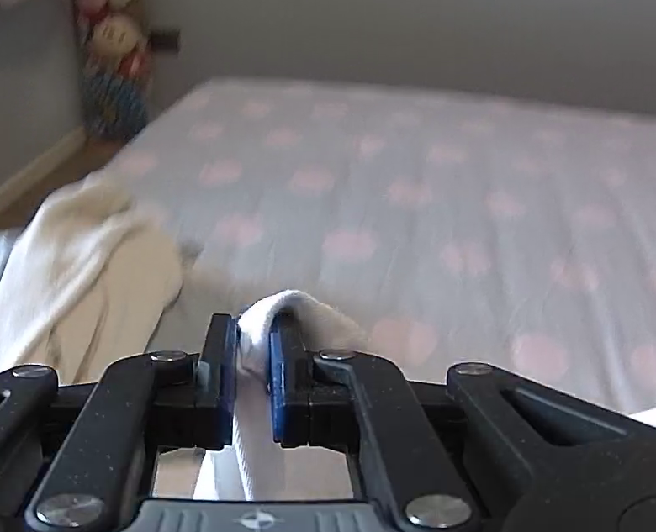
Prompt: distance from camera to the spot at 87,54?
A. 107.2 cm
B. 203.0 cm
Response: B. 203.0 cm

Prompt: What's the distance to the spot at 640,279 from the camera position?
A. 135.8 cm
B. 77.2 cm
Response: B. 77.2 cm

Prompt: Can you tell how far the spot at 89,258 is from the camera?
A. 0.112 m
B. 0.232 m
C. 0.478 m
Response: C. 0.478 m

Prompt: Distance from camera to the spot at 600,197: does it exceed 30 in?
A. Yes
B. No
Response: A. Yes

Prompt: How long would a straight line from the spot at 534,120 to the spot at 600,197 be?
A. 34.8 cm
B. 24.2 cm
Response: A. 34.8 cm

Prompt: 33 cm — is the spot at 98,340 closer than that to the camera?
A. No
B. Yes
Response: A. No

